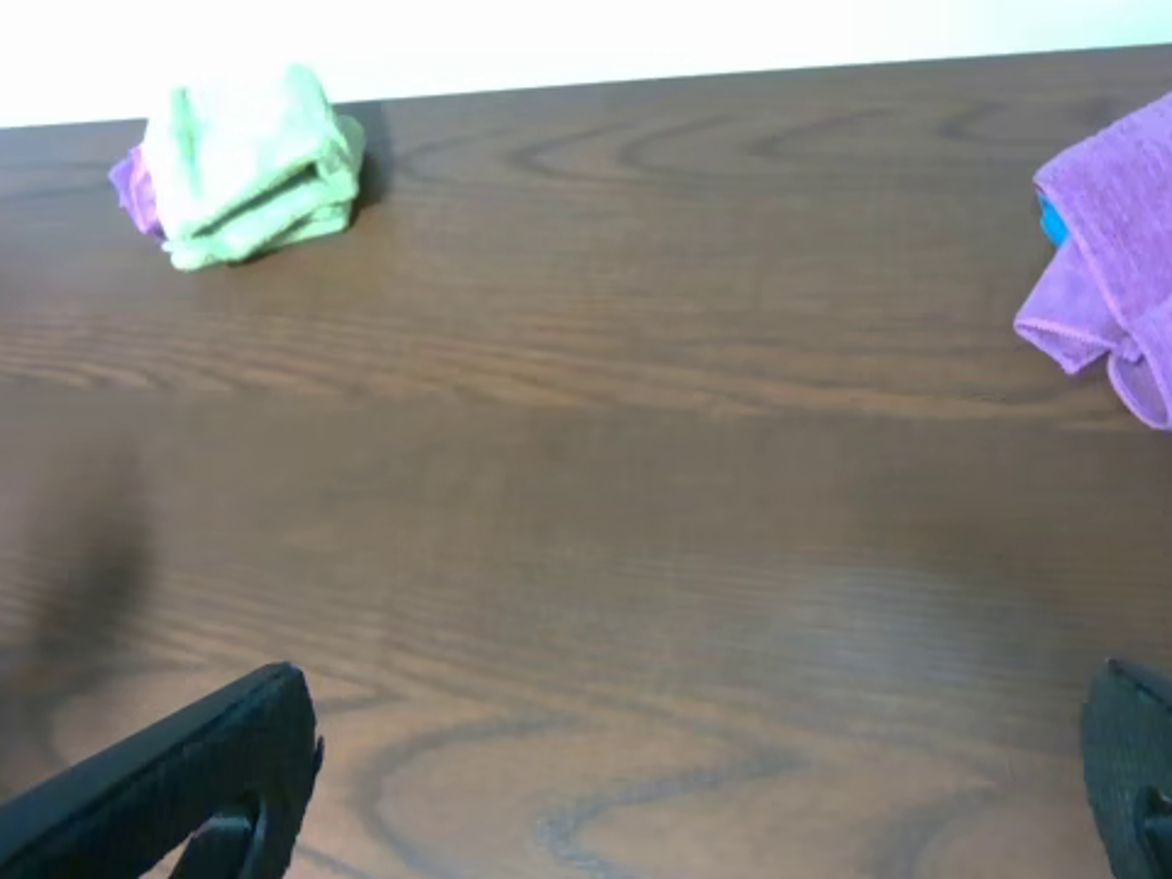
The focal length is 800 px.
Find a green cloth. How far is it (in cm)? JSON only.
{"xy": [250, 150], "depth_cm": 59.5}
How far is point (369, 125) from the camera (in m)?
0.71
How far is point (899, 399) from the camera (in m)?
0.43
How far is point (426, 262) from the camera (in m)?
0.58
